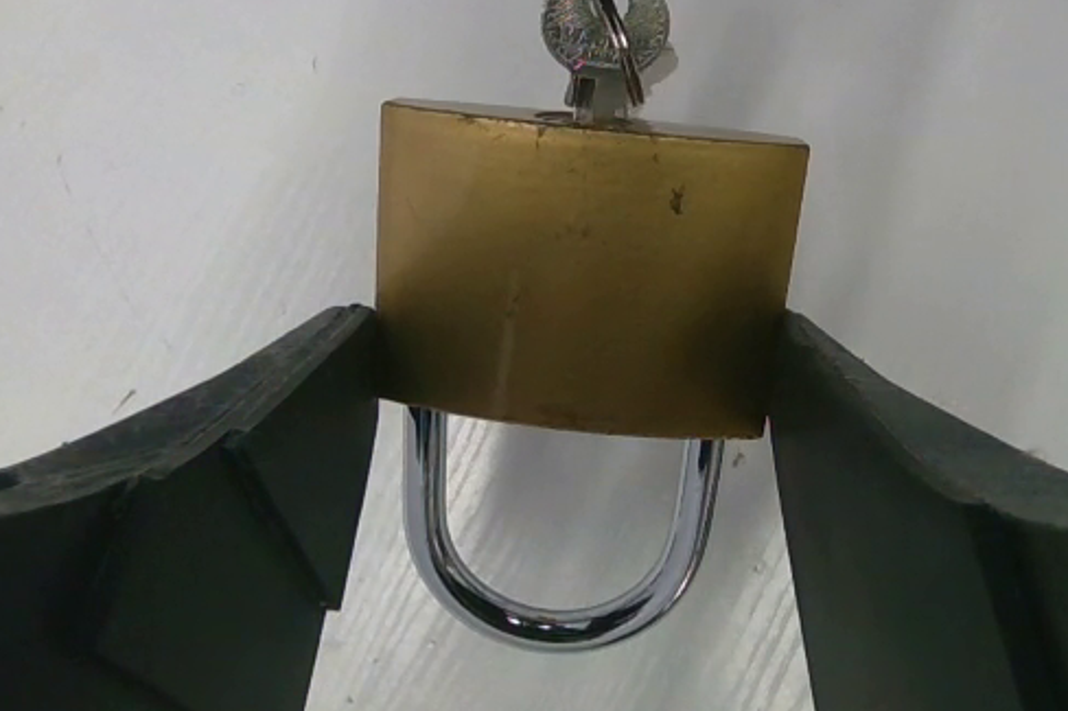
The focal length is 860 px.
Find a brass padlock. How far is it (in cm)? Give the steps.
Pixel: (587, 272)
Edge pixels: (376, 301), (783, 310)
Apparent size = √((783 − 376)² + (310 − 301)²) = 407 px
True size ≈ 6.4 cm
Distance = focal length × true size ÷ apparent size = 860 × 6.4 ÷ 407 = 13.5 cm
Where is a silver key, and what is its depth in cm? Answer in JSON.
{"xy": [605, 31], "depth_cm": 13.7}
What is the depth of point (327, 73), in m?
0.25
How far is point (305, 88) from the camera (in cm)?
24.9
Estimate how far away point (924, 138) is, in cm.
23.6
